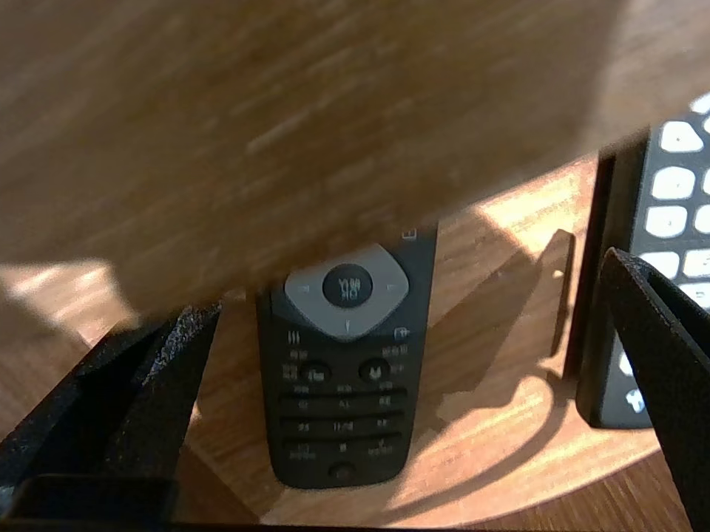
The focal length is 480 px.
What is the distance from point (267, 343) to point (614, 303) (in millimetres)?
91

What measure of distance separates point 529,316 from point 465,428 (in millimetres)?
51

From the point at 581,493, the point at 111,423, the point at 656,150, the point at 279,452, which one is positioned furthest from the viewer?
the point at 581,493

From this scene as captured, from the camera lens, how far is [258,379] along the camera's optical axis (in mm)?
163

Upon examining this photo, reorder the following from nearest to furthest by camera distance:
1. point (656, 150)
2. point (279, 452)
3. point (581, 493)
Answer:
point (656, 150) < point (279, 452) < point (581, 493)

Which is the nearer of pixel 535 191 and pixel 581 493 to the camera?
pixel 535 191

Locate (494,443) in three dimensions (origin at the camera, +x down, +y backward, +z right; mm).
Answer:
(68, -182, 54)

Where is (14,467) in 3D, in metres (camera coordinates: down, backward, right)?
(0.026, -0.065, -0.044)

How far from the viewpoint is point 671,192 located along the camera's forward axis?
0.404 feet

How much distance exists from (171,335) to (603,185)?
12.7cm

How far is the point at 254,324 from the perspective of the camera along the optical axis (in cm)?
15.6

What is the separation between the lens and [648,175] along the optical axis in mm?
122

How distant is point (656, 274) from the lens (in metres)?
0.10

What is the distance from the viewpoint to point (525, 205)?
0.14 m

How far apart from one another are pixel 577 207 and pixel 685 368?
75mm

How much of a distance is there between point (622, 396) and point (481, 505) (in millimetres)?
82

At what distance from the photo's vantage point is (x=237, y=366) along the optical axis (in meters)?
0.16

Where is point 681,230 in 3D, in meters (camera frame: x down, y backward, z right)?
(-0.010, -0.127, 0.089)

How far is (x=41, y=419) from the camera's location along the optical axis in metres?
0.07

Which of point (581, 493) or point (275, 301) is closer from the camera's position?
point (275, 301)

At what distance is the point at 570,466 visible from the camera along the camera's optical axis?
0.620 ft

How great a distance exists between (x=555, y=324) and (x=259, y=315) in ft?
0.32

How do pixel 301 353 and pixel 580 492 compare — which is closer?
pixel 301 353
